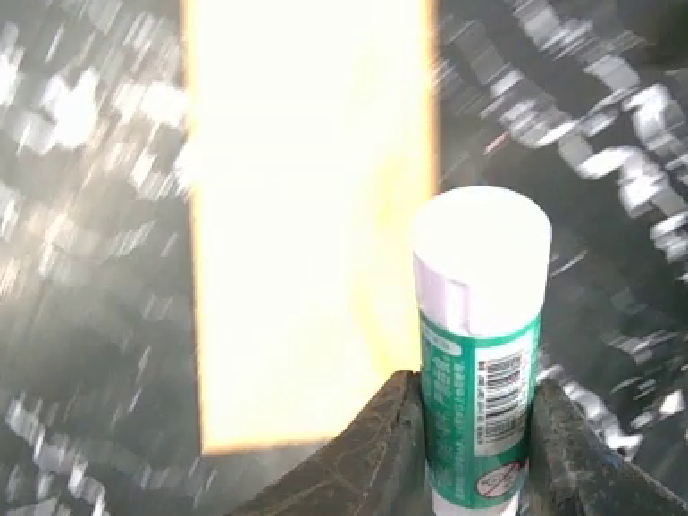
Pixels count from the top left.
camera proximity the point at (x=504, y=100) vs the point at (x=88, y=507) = point at (x=88, y=507)
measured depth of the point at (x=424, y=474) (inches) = 5.7
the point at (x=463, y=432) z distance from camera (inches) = 4.8
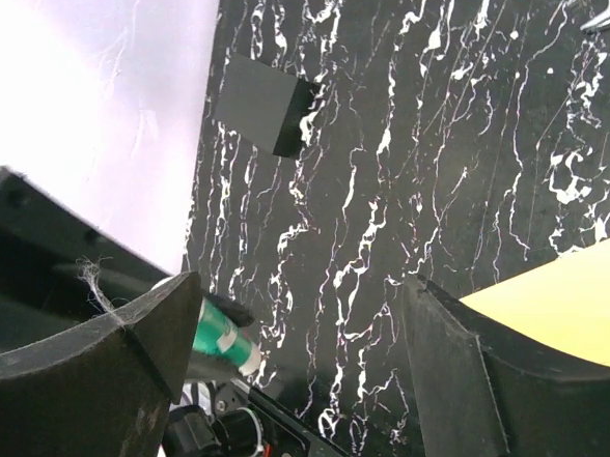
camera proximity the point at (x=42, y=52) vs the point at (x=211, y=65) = point at (x=42, y=52)
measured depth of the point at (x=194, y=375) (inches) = 7.8
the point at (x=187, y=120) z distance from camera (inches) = 30.2
